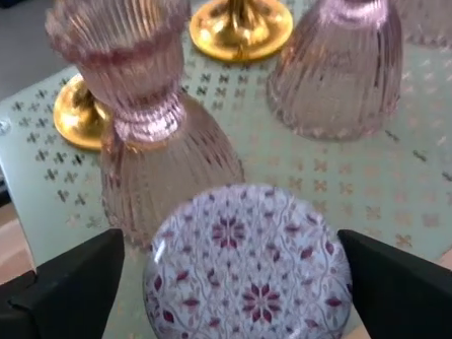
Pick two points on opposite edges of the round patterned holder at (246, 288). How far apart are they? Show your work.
True span ≈ 5.7 cm
Edges: (145, 275), (350, 275)
Span in pixels = 350 − 145 = 205 px
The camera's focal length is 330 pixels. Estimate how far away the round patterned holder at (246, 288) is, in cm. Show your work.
Depth = focal length × true span / span in pixels = 330 × 5.7 / 205 = 9.2 cm
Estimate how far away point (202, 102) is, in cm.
18.9
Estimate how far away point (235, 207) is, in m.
0.10
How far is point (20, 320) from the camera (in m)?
0.06
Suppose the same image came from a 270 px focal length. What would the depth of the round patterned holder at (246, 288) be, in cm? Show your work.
Depth = focal length × true span / span in pixels = 270 × 5.7 / 205 = 7.5 cm
